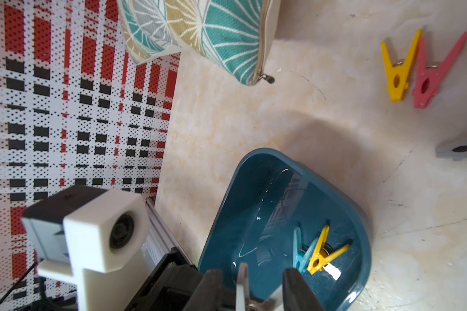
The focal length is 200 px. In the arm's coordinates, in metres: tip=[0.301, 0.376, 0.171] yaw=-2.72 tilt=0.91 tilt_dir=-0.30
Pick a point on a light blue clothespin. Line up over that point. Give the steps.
Light blue clothespin: at (301, 259)
Where the gripper would land: (356, 236)
Error right in the image ≈ -0.058 m
Error up in the image ≈ -0.032 m
Image right, in the arm's axes = (cos(yaw), sin(yaw)) = (cos(-2.72), sin(-2.72)) = (-0.912, -0.409)
Image up, in the arm's axes = (-sin(yaw), cos(yaw)) = (0.409, -0.912)
Move = error right * image right + error up * image up = -0.058 * (-0.912, -0.409) + (-0.032) * (0.409, -0.912) = (0.040, 0.053) m
New position = tip + move = (0.301, 0.376) + (0.040, 0.053) = (0.341, 0.429) m
Distance to move = sqrt(0.040^2 + 0.053^2) = 0.066 m
Lined up before moving (within 0.02 m)? 0.066 >= 0.02, so no
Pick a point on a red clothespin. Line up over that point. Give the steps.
Red clothespin: at (428, 77)
Where the gripper would land: (356, 236)
Error right in the image ≈ 0.062 m
Error up in the image ≈ 0.132 m
Image right, in the arm's axes = (cos(yaw), sin(yaw)) = (cos(-2.72), sin(-2.72)) = (-0.912, -0.409)
Image up, in the arm's axes = (-sin(yaw), cos(yaw)) = (0.409, -0.912)
Move = error right * image right + error up * image up = 0.062 * (-0.912, -0.409) + 0.132 * (0.409, -0.912) = (-0.003, -0.146) m
New position = tip + move = (0.301, 0.376) + (-0.003, -0.146) = (0.298, 0.230) m
Distance to move = sqrt((-0.003)^2 + (-0.146)^2) = 0.146 m
Lined up before moving (within 0.02 m)? 0.146 >= 0.02, so no
